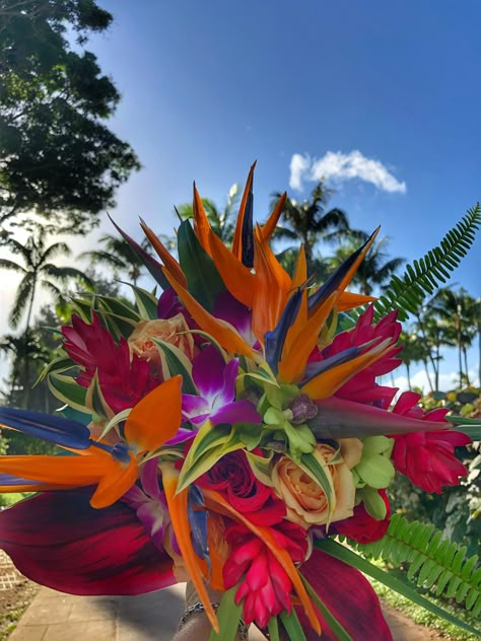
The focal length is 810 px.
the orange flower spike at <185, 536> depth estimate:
24.6 in
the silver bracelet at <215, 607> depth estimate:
27.8 in
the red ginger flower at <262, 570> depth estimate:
25.5 in
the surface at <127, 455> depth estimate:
24.9 in
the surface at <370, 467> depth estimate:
26.6 in
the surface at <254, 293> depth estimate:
27.1 in
